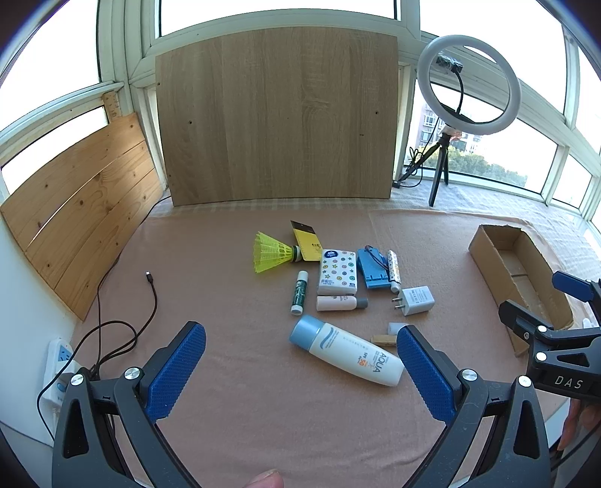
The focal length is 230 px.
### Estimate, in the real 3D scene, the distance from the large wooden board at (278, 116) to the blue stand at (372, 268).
35.7 centimeters

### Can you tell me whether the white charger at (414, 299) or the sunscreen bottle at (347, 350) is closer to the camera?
The sunscreen bottle

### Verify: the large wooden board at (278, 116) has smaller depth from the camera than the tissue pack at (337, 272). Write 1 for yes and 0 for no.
0

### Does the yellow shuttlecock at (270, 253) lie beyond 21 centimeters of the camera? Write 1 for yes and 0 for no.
1

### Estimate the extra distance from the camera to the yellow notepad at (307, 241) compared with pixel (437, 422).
20.7 centimeters

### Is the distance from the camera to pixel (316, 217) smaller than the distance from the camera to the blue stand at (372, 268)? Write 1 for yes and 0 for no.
0

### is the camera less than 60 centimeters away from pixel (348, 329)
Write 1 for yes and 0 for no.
1

